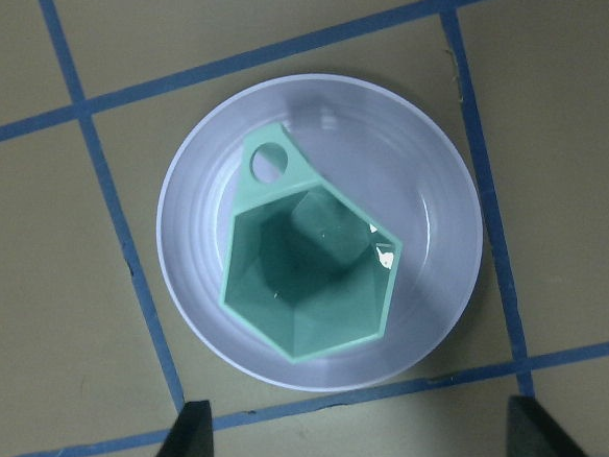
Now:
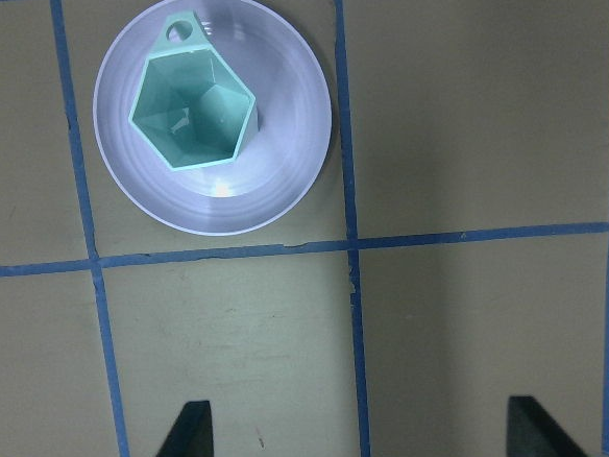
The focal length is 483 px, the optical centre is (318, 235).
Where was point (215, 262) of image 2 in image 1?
[339, 410]
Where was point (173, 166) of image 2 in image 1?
[291, 356]
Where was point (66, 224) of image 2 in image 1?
[148, 389]
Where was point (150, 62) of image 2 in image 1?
[239, 216]
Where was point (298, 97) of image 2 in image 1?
[423, 189]
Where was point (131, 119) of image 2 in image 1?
[223, 298]
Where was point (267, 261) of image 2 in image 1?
[407, 401]
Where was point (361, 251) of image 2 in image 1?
[534, 373]
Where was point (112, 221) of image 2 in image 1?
[202, 378]
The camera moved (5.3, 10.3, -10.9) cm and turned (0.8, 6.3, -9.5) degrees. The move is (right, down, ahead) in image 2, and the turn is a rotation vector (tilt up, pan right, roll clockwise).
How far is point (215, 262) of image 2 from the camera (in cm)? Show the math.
Match in image 1: (339, 410)
Lens distortion: small
With the camera's turn undone = (339, 410) rotated by (-0.8, -6.3, 9.5) degrees = (256, 415)
Shift in y = 415 - 262 = 153 px
Pixels from centre = 415 - 235 = 180 px
Depth = (focal length * move down - pixels from centre * move ahead) / shift = (483 * 10.3 - 180 * (-10.9)) / 153 = (4974.9 - (-1962)) / 153 = 6936.9 / 153 = 45.3 cm
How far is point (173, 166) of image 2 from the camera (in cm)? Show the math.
Match in image 1: (291, 356)
Lens distortion: small
With the camera's turn undone = (291, 356) rotated by (-0.8, -6.3, 9.5) degrees = (217, 354)
Shift in y = 354 - 166 = 188 px
Pixels from centre = 354 - 235 = 119 px
Depth = (focal length * move down - pixels from centre * move ahead) / shift = (483 * 10.3 - 119 * (-10.9)) / 188 = (4974.9 - (-1297.1)) / 188 = 6272 / 188 = 33.4 cm
